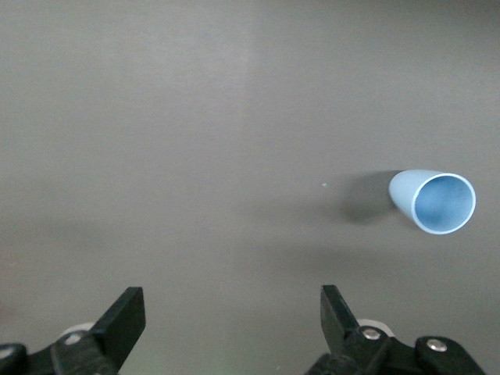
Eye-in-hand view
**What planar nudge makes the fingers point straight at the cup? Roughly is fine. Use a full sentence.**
To face the cup head-on, the hand should translate 29 centimetres to the right and 2 centimetres up.

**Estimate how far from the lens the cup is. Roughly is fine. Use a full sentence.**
The cup has a depth from the camera of 45 centimetres.

